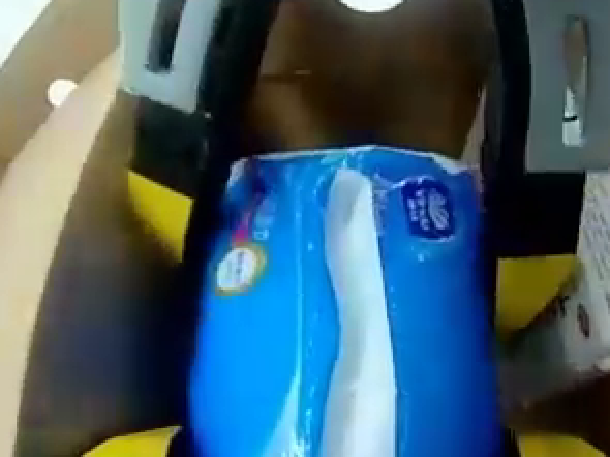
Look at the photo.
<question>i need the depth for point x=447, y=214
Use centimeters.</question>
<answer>It's 11.6 centimeters away.</answer>
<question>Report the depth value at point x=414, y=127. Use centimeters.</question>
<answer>Point x=414, y=127 sits about 19.0 centimeters away.</answer>
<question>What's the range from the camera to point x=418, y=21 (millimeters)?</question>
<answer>It's 148 millimeters away.</answer>
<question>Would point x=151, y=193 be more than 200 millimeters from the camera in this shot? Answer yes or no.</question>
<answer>No.</answer>
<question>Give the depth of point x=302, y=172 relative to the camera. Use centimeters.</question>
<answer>Somewhere near 11.3 centimeters.</answer>
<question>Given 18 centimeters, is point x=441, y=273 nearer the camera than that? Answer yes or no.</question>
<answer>Yes.</answer>
